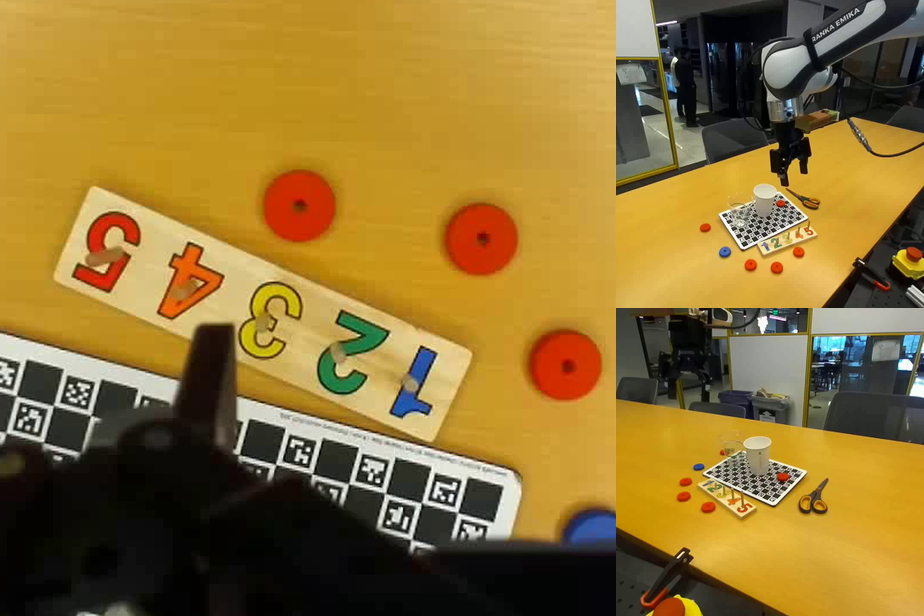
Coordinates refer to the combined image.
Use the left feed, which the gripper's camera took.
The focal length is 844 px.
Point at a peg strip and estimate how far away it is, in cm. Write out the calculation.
Position in the image: (303, 336)
Endpoints: (70, 232), (453, 400)
Size in pixels = √((453 − 70)² + (400 − 232)²) = 418 px
Actual size ≈ 21.8 cm
Distance from the camera = focal length × actual size / size in pixels = 844 × 21.8 / 418 = 44.0 cm
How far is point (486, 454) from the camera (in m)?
0.453
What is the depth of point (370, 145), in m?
0.441
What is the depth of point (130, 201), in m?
0.442
